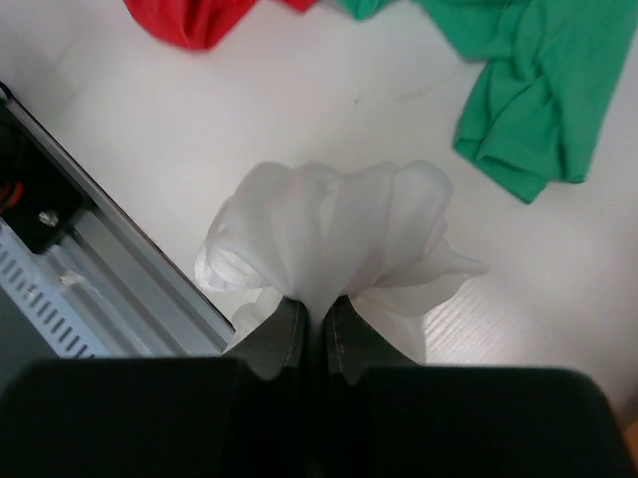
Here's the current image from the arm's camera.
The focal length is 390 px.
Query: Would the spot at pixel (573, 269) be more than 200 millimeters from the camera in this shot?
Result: yes
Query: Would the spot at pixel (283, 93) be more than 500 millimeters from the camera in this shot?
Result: no
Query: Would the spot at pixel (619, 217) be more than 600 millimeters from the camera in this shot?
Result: no
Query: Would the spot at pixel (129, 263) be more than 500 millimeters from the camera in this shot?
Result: no
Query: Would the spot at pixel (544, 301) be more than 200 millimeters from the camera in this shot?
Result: yes
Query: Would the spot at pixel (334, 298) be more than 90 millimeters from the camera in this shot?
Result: yes
